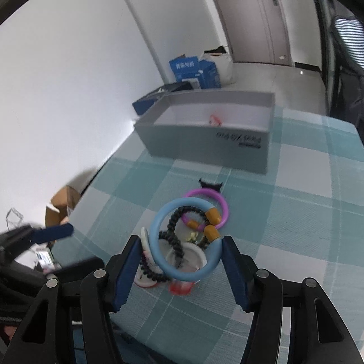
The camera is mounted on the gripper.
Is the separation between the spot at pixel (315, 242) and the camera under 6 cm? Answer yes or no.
No
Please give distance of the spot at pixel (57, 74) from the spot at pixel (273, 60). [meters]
Estimated: 2.324 m.
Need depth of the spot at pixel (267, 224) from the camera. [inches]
That's 6.1 in.
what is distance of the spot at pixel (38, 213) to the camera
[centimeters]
I'd say 70.0 cm.
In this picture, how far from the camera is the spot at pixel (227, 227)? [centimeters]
Roughly 16.7 cm from the viewpoint.
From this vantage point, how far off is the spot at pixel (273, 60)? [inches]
Around 63.1 in.
